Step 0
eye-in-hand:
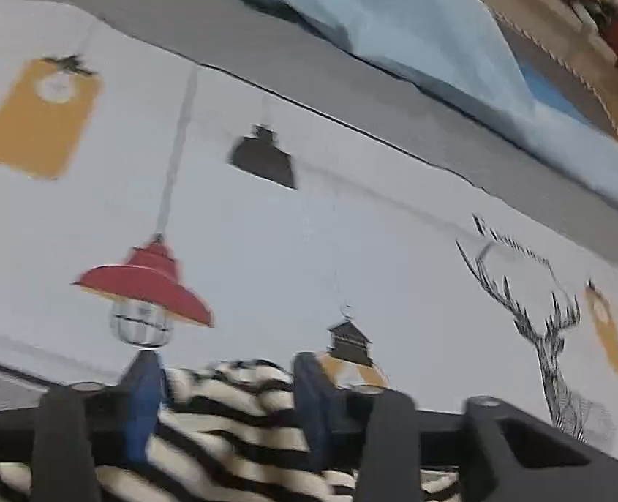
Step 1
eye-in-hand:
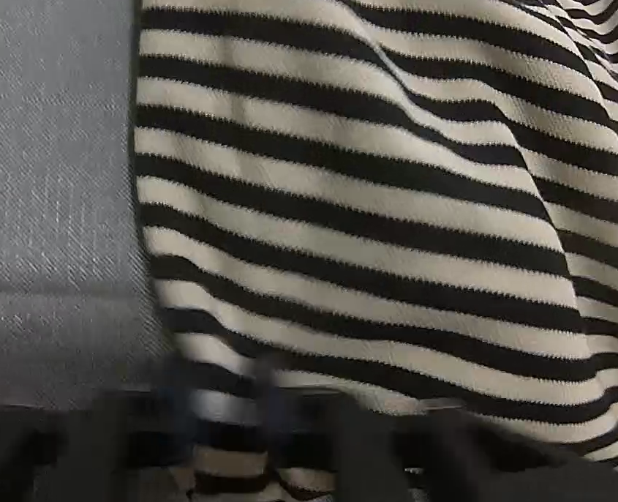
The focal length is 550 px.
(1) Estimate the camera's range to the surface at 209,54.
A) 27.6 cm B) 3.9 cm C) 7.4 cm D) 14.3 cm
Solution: D)
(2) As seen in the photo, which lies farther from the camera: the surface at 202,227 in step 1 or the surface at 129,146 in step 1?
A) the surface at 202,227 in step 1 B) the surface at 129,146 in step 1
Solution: B)
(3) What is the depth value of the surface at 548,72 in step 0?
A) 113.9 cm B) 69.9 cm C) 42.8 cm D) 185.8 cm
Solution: A)
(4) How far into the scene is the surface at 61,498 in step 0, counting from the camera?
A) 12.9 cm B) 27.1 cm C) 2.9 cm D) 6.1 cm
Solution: D)
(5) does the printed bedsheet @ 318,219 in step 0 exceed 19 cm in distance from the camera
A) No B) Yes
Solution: B)
